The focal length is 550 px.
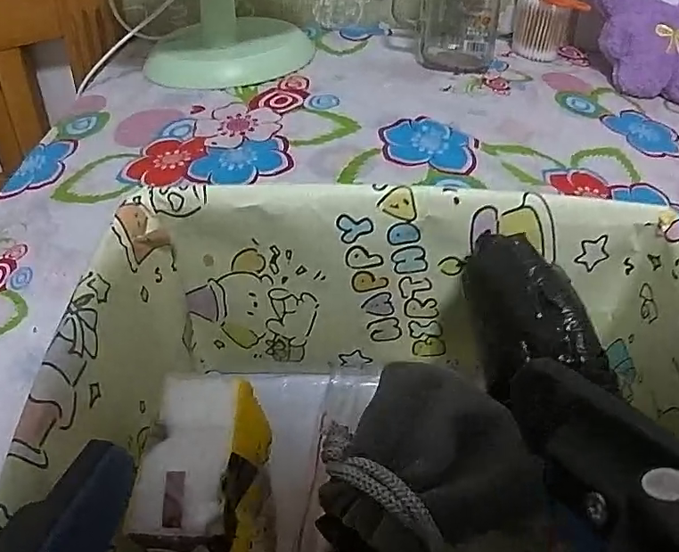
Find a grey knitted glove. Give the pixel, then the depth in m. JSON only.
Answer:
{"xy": [424, 456], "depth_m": 0.133}

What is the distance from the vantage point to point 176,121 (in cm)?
42.1

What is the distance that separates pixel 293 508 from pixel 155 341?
0.076m

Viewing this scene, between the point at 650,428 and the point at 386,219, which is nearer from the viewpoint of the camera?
the point at 650,428

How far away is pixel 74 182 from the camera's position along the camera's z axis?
359 mm

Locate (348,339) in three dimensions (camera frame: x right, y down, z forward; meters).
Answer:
(0.004, 0.024, 0.205)

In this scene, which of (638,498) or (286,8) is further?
(286,8)

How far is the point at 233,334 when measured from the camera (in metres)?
0.206

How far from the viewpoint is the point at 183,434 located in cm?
12.6

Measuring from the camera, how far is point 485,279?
158mm

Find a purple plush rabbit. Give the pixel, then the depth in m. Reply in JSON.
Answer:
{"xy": [647, 10], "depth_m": 0.466}

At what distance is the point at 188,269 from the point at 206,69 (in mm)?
342

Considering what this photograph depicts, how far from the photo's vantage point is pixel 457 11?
461 millimetres

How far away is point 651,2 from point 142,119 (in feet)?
1.718

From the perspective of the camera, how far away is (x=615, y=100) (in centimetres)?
48.4

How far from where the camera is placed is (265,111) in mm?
431

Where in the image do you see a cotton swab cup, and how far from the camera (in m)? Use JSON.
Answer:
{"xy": [544, 23], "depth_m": 0.521}

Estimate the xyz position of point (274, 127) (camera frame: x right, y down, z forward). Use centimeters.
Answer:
(-5.0, -11.5, 41.2)

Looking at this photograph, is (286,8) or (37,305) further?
(286,8)

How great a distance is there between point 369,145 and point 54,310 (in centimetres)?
24.1
